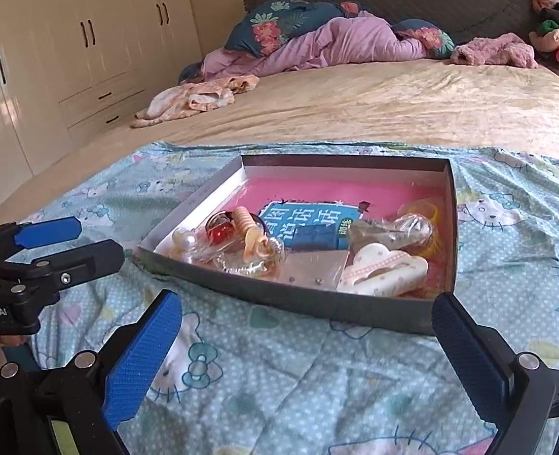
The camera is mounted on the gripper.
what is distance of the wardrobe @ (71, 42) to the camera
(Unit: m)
Around 1.574m
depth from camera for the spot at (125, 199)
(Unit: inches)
Around 19.4in
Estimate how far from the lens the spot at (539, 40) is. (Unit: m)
Around 0.974m
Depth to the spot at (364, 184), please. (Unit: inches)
Around 15.1in
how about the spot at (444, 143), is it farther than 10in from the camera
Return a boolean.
True
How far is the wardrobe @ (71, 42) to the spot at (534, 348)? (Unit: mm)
Around 2625mm
